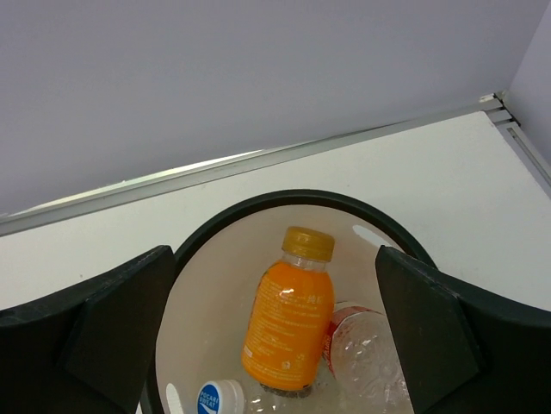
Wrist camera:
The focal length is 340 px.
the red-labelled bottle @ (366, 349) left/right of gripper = right
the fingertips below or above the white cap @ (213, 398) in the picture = above
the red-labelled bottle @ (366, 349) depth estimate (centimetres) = 22.4
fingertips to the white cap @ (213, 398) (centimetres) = 14.8
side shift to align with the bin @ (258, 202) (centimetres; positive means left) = 1.1
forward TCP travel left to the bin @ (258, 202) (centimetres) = 8.7
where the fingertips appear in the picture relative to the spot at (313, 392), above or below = above
